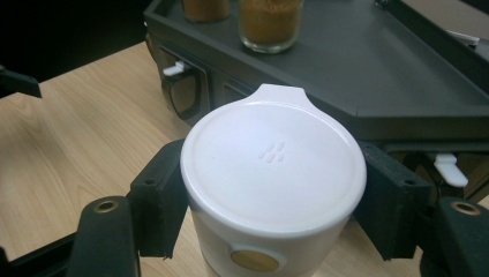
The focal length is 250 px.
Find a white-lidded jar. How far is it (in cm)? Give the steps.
Pixel: (273, 171)
Endpoints: (183, 180), (365, 180)
Apparent span = 365 − 183 = 182 px
True span ≈ 5.3 cm
Depth = focal length × true span / apparent span = 250 × 5.3 / 182 = 7.3 cm
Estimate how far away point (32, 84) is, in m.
0.333
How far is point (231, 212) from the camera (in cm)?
6.5
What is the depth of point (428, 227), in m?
0.067
